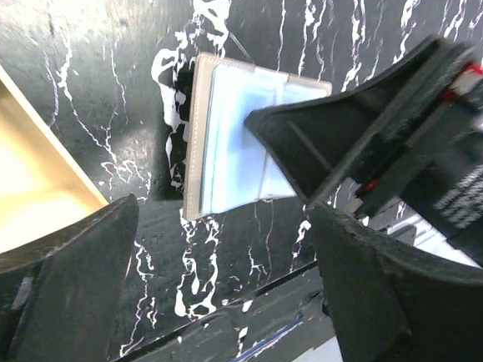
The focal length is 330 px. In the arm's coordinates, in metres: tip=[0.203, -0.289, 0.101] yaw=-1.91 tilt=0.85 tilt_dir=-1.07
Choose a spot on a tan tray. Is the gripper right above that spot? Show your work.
Tan tray: pixel (27, 189)
Going straight down, the gripper lands at: (148, 168)
Offset right in the image ~ -0.069 m
Offset up in the image ~ 0.000 m
Image right, in the arm's axes = (cos(yaw), sin(yaw)) = (cos(-1.91), sin(-1.91)) = (-0.333, -0.943)
Image up, in the arm's axes = (-sin(yaw), cos(yaw)) = (0.943, -0.333)
Move = offset right * image right + offset up * image up = -0.069 * (-0.333, -0.943) + 0.000 * (0.943, -0.333) = (0.023, 0.065) m
New position = tip + move = (0.203, -0.289) + (0.023, 0.065) = (0.226, -0.224) m
Length of the move = sqrt(0.023**2 + 0.065**2) = 0.069 m
Lined up (within 0.02 m)? 0.069 >= 0.02, so no
